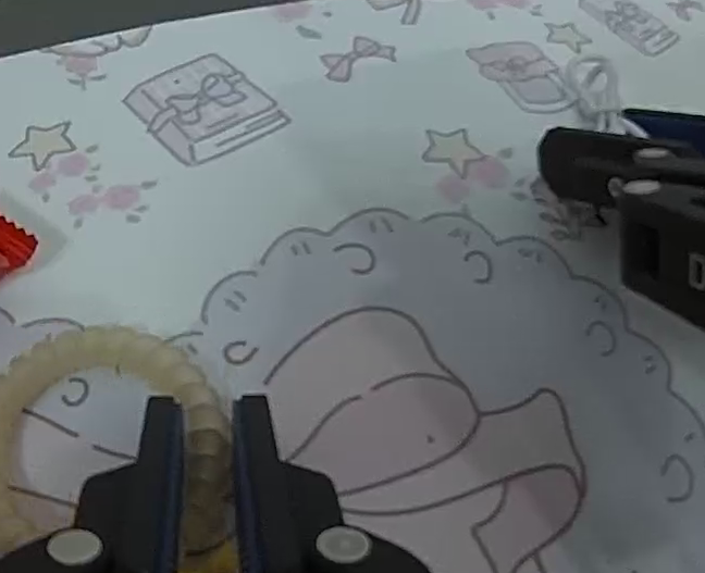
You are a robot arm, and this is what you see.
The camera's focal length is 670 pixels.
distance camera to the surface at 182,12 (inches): 8.5
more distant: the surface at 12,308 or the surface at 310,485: surface at 12,308
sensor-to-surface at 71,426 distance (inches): 5.0
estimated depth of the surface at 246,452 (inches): 4.0
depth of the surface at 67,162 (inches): 6.6
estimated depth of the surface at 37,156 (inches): 6.6
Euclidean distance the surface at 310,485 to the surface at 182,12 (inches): 7.1
